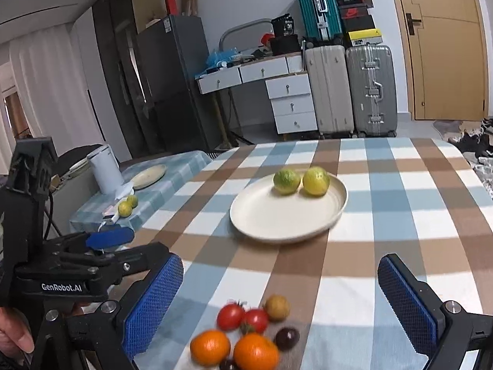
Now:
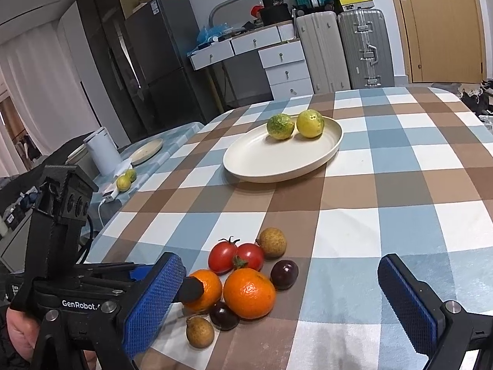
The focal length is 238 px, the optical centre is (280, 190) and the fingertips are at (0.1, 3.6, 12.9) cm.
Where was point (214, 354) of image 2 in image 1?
out of view
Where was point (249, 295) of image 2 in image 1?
[257, 359]
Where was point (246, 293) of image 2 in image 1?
[255, 358]
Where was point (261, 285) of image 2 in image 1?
[266, 349]
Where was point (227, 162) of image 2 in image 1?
[233, 216]
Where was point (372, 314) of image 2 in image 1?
out of view
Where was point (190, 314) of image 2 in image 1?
[201, 367]
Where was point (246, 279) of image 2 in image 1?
[254, 346]
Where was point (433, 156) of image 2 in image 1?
[431, 223]
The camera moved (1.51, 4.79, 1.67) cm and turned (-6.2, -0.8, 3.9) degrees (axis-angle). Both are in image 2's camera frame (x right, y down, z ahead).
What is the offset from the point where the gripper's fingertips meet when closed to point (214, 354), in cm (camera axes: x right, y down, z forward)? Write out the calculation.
Same point in image 1: out of view, so can't triangulate
Estimated depth ≈ 15.4 cm
Right of the camera ≈ -5.4 cm
Down from the camera ≈ 13.3 cm
Offset = (right, down, depth) - fingertips = (-5.4, 13.3, 15.4) - (0.1, 3.6, 12.9) = (-5.5, 9.7, 2.5) cm
Between the fingers? no
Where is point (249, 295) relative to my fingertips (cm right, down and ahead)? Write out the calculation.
Same point in image 1: (257, 359)
Lens distortion: too large to triangulate
Estimated depth ≈ 15.9 cm
Right of the camera ≈ -2.3 cm
Down from the camera ≈ 7.5 cm
Offset = (right, down, depth) - fingertips = (-2.3, 7.5, 15.9) - (0.1, 3.6, 12.9) = (-2.4, 3.9, 3.0) cm
Between the fingers? no
